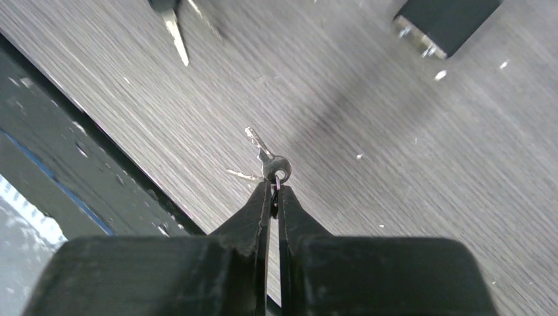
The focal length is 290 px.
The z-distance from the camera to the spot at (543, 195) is 15.8 cm.
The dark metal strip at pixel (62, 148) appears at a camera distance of 23.5 cm.
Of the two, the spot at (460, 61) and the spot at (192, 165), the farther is the spot at (192, 165).
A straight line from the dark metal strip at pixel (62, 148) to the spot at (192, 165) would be 12.1 cm long.
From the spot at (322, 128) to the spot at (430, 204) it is 8.1 cm.
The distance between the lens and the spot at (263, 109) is 18.4 cm.
